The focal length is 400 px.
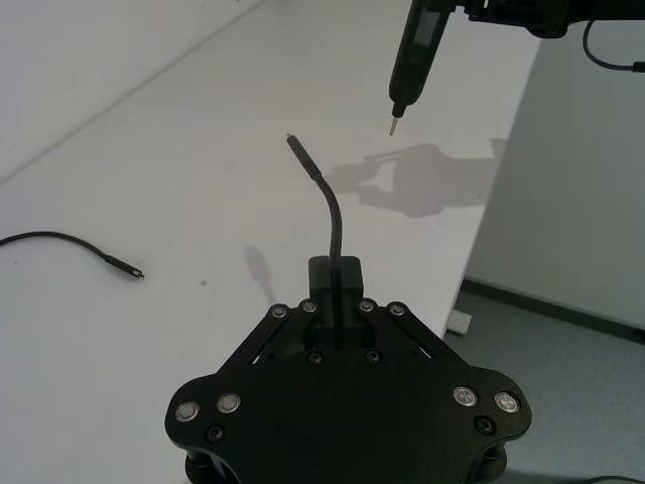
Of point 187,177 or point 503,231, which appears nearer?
point 187,177

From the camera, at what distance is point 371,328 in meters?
0.144

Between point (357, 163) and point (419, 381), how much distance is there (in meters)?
0.301

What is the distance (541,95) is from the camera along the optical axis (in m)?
0.755

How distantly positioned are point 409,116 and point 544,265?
76.4cm

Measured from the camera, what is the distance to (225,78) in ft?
1.800

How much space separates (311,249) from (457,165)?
6.30 inches

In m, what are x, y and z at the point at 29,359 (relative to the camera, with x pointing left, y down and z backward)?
(0.203, 0.081, -0.273)

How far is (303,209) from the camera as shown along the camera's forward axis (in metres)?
0.350

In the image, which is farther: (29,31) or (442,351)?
(29,31)

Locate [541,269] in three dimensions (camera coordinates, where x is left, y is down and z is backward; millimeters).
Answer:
(-565, 67, -1011)

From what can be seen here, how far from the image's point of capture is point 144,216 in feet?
1.198

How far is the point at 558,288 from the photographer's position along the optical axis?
1.029 meters

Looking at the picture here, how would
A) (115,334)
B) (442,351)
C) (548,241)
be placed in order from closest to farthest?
(442,351)
(115,334)
(548,241)

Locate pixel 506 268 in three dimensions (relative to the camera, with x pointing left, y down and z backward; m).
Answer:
(-0.494, 0.067, -1.056)

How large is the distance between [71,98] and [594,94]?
2.773ft

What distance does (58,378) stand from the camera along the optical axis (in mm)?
262

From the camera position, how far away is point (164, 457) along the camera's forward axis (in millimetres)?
224

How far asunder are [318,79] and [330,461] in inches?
19.84

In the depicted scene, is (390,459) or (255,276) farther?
(255,276)

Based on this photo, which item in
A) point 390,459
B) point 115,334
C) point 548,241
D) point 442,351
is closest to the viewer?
point 390,459

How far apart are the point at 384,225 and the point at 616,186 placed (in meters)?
0.736

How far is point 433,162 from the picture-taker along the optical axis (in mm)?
372
